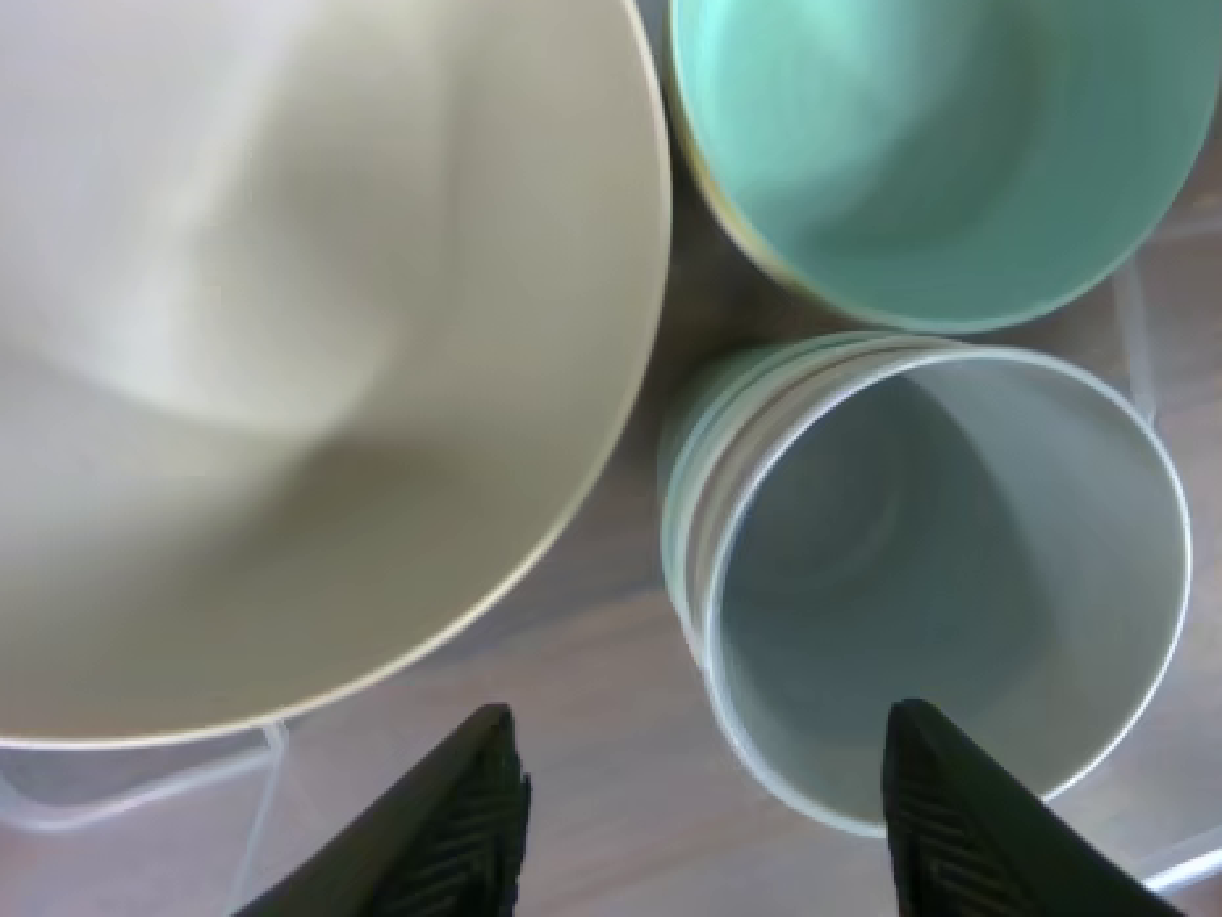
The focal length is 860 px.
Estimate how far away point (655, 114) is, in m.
0.164
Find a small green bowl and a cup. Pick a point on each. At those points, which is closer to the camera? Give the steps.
Small green bowl: at (947, 119), depth: about 22.0 cm
Cup: at (834, 589), depth: about 24.7 cm
Compare the depths: 22.0 < 24.7
Answer: small green bowl
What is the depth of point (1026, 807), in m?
0.069
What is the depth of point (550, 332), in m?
0.192
